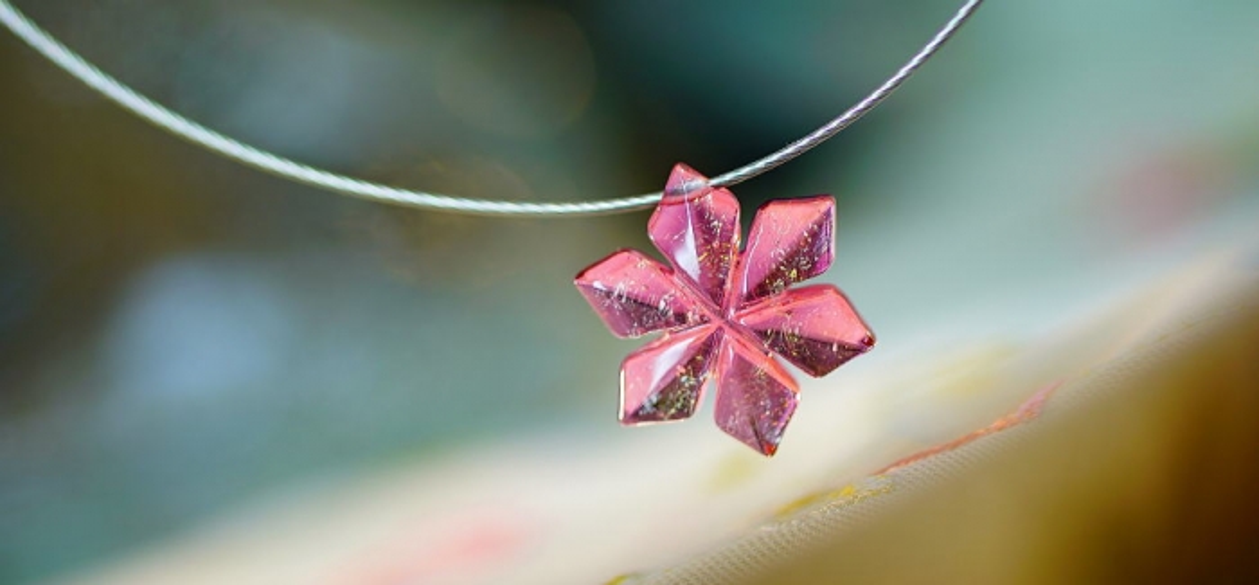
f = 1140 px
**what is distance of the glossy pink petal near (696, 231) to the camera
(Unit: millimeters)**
Roughly 72 mm from the viewpoint.

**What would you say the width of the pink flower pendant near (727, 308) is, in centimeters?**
I'd estimate 1.7 cm.

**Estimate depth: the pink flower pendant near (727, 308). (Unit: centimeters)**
Close to 7.3 cm.

